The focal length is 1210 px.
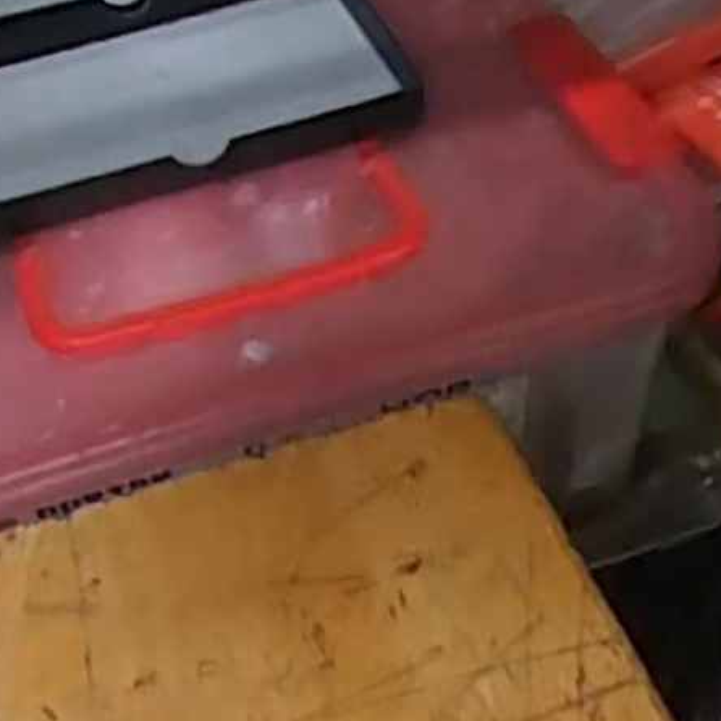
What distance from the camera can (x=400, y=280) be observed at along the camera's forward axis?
0.389 meters

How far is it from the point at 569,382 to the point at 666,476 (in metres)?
0.138

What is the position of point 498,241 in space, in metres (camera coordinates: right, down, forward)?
(0.046, -0.039, 0.405)

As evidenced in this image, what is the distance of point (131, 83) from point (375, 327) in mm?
140

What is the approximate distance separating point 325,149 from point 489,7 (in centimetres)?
11.2

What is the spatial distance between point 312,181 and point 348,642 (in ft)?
0.613

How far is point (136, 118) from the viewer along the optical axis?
42.3 centimetres

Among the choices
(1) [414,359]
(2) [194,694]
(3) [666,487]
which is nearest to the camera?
(2) [194,694]

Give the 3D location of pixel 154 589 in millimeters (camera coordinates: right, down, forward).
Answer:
(-48, 53, 278)

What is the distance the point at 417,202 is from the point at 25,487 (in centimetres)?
16.5

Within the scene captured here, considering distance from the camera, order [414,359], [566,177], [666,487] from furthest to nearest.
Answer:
[666,487], [566,177], [414,359]

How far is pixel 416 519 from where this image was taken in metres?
0.288

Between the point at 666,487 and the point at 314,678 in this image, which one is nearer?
the point at 314,678

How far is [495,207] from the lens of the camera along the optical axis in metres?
0.418

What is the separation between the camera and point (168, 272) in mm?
391

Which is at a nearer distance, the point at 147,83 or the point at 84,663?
the point at 84,663

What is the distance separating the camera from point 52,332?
0.375 m

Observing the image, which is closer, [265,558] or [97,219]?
[265,558]

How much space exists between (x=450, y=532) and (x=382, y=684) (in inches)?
1.62

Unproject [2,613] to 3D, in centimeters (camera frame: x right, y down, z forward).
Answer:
(-8.3, 5.9, 27.6)

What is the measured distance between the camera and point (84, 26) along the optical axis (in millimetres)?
455

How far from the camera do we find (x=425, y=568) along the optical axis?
28.0cm

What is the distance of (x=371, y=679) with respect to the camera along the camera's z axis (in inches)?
10.35
